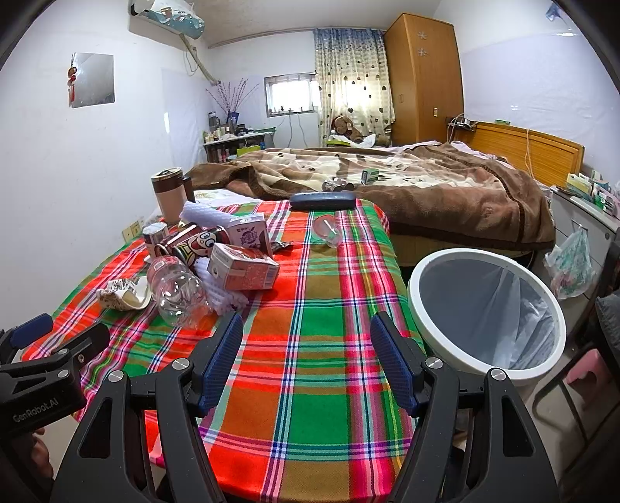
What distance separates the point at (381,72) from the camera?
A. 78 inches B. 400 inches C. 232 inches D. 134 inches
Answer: A.
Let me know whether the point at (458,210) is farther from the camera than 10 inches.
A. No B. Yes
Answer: B.
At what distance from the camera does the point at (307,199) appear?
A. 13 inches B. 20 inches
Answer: B.
